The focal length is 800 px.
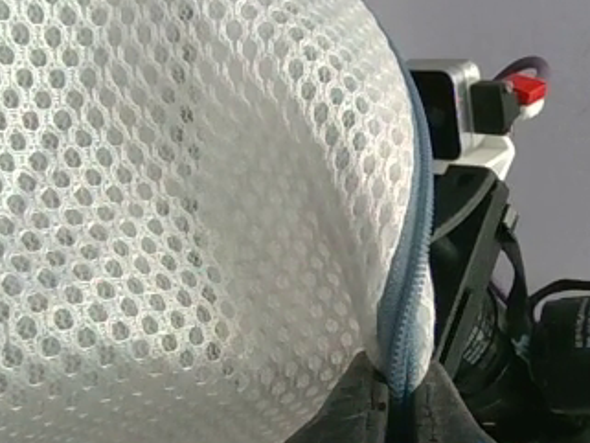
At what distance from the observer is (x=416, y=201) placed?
0.395 feet

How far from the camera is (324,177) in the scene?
0.129m

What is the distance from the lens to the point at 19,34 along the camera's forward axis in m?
0.146

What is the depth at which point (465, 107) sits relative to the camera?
345mm

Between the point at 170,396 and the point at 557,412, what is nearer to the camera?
the point at 170,396

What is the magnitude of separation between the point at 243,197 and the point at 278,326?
0.024 meters

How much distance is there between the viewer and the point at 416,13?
71.3 centimetres

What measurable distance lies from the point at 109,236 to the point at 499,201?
202 millimetres

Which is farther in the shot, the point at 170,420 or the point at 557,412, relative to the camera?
the point at 557,412

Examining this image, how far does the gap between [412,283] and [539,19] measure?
59.9 centimetres

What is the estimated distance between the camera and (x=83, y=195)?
14.9 centimetres

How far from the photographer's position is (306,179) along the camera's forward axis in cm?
13.2

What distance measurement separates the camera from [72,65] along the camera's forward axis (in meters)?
0.147

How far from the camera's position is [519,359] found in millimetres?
361

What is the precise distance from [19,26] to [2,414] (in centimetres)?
6.6

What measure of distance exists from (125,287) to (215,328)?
0.018 m

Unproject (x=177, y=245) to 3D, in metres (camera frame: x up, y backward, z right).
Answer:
(-0.005, -0.151, -0.021)

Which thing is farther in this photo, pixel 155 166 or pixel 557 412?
pixel 557 412

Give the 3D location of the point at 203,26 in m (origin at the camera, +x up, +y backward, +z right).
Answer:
(0.033, -0.141, -0.015)

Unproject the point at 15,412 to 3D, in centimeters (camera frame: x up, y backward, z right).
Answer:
(-3.3, -14.1, -4.7)

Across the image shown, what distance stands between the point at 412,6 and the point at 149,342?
616mm
